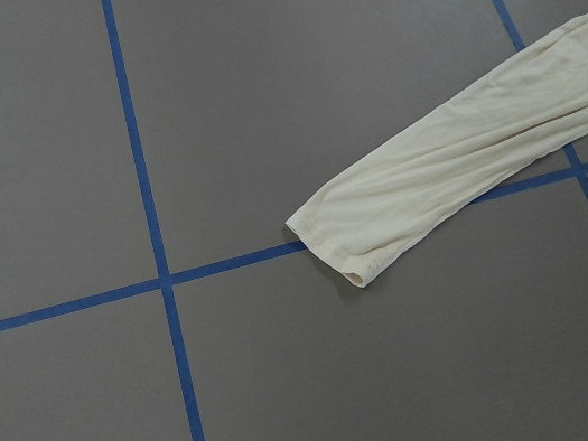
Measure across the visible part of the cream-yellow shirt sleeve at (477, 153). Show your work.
Real span ≈ 9.1 cm
Edges: (444, 104), (497, 183)
Span in the image = √((497 - 444)² + (183 - 104)²) = 95 px
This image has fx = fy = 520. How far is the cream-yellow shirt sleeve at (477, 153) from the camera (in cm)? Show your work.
Distance = focal length · real span / span in the image = 520 · 9.1 / 95 = 49.8 cm
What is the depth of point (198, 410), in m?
0.447
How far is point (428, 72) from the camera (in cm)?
52.8
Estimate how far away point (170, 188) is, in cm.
50.6
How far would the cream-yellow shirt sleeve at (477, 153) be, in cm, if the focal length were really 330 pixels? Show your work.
Distance = focal length · real span / span in the image = 330 · 9.1 / 95 = 31.6 cm
